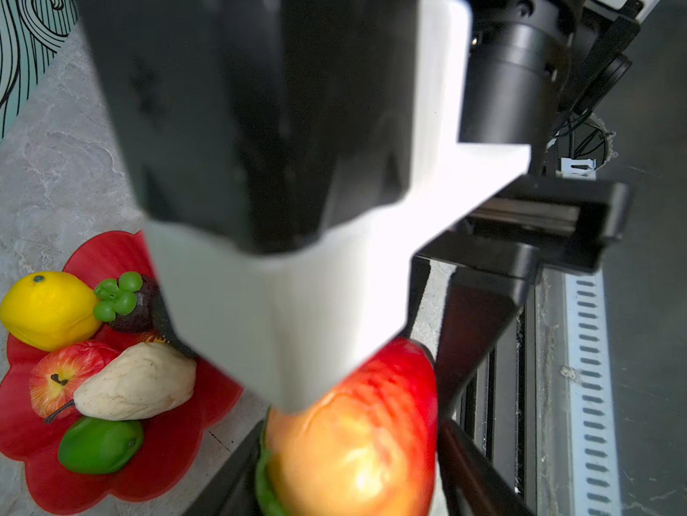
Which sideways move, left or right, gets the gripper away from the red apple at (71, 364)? right
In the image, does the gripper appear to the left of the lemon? no
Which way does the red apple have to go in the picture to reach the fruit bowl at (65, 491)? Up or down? down
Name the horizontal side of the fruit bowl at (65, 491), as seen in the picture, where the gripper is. right
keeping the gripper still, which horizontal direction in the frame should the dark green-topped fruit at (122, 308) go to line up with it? right
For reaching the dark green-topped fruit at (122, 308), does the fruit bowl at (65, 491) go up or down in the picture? up
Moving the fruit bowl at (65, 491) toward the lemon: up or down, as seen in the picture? up
